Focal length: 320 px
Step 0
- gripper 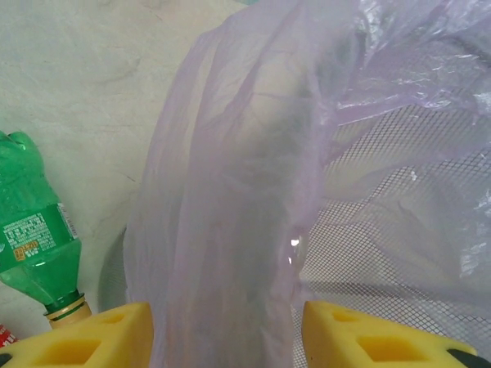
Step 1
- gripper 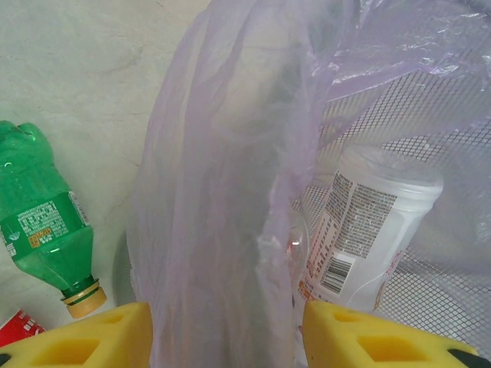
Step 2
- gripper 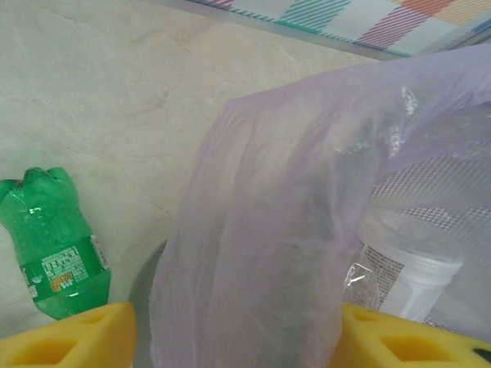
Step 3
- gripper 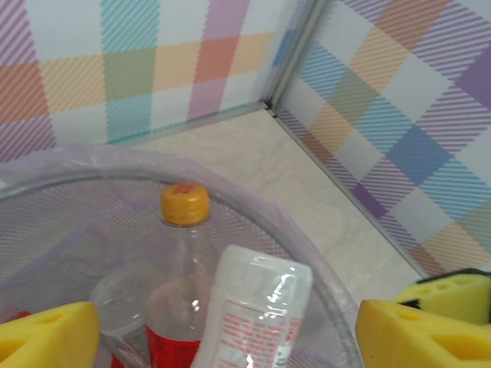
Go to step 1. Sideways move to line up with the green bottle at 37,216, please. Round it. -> 0.14 m to the left.
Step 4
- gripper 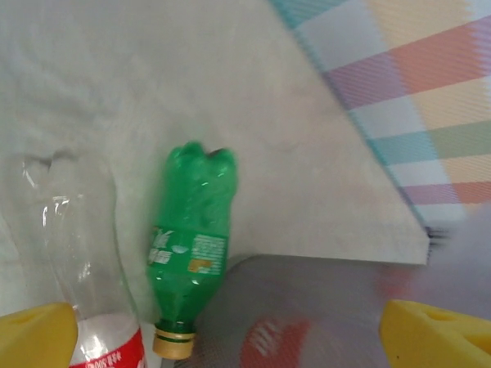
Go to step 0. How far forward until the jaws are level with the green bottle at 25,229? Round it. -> The green bottle at 25,229: 0.13 m.
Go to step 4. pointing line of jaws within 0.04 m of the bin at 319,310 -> No.
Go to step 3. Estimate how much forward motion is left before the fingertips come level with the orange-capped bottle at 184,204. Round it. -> I'd say 0.10 m.
